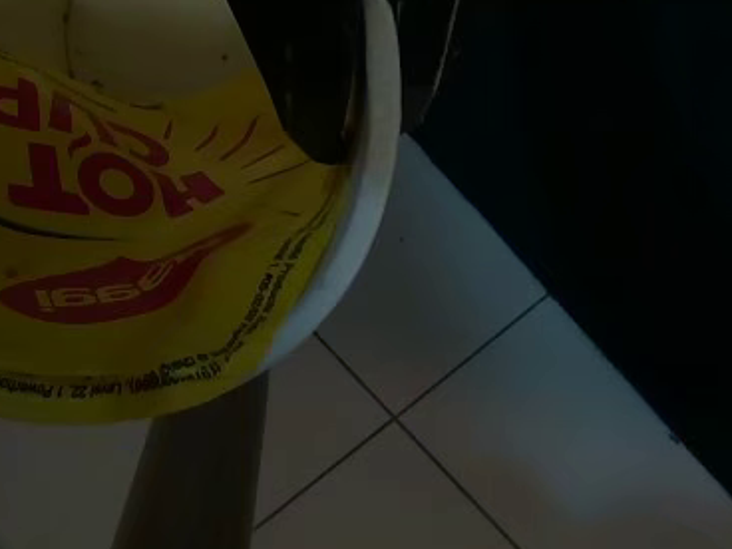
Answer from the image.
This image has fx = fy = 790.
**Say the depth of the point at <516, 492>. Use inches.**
Maybe 30.3in.

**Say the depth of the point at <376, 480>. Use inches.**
Maybe 30.6in.

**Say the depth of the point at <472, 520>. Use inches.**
Maybe 30.7in.

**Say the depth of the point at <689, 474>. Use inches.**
Maybe 29.4in.

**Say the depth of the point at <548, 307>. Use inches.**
Maybe 28.4in.

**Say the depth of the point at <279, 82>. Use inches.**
Maybe 2.8in.

